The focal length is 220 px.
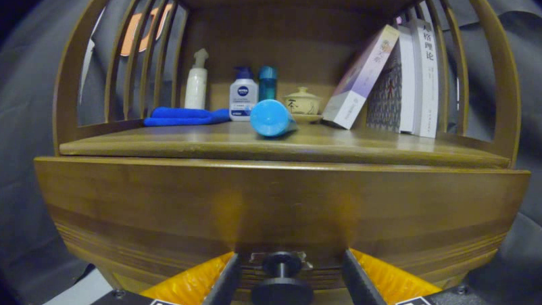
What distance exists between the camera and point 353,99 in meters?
0.310

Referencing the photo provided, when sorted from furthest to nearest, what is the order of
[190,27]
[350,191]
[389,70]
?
[190,27] > [389,70] > [350,191]

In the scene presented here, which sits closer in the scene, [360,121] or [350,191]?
[350,191]

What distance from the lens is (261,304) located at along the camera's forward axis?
10.0cm

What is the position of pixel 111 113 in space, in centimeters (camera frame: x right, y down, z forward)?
(-25.3, -7.7, 26.8)

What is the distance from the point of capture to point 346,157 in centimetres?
13.1

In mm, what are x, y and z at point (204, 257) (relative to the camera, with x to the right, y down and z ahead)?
(-54, 91, 143)

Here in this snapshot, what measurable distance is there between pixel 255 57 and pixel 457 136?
1.486 ft

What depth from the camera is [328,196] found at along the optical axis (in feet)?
0.412

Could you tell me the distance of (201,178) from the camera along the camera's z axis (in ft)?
0.421

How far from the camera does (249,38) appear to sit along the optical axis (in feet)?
1.486

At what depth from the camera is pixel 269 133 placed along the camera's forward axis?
16.9 centimetres

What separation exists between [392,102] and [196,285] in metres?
0.415

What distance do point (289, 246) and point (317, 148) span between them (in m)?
0.079

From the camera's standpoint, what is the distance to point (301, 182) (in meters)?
0.125

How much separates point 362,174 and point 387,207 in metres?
0.035

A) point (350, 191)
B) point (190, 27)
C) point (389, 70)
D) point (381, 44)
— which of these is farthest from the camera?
point (190, 27)

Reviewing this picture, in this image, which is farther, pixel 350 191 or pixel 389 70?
pixel 389 70

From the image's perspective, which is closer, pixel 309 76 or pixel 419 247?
pixel 419 247

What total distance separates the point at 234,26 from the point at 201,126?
33.8 centimetres

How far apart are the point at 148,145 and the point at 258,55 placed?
413 mm

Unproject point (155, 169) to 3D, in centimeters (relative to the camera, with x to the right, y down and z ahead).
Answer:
(-7.7, 1.1, 12.9)

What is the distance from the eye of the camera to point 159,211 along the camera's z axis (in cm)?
13.7
